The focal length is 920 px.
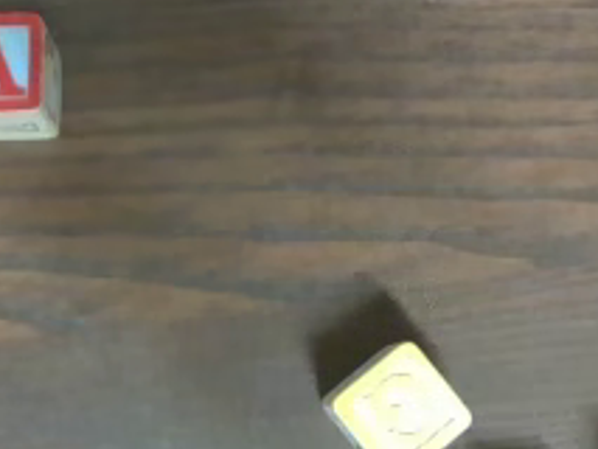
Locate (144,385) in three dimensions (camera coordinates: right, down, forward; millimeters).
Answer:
(-49, 51, 283)

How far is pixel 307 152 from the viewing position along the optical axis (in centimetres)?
30.1

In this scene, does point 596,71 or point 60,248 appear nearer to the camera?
point 60,248

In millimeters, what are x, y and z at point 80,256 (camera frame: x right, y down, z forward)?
(-70, 11, 289)

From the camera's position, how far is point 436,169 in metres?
0.304

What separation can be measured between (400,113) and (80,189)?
10.7 cm

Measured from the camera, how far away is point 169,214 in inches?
11.56

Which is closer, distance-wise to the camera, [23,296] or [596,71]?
[23,296]

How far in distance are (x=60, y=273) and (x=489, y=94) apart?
6.01 inches

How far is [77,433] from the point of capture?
0.279m

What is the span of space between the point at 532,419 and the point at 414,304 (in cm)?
5.3

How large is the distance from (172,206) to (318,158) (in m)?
0.050

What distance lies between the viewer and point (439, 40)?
0.311m

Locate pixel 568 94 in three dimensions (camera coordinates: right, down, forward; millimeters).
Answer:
(90, -43, 312)

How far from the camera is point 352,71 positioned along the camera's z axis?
0.307 metres

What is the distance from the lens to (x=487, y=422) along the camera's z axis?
290 mm

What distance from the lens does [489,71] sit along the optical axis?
12.24 inches

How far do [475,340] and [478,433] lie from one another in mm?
30

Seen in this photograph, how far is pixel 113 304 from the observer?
28.7 cm

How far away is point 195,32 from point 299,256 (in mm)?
82
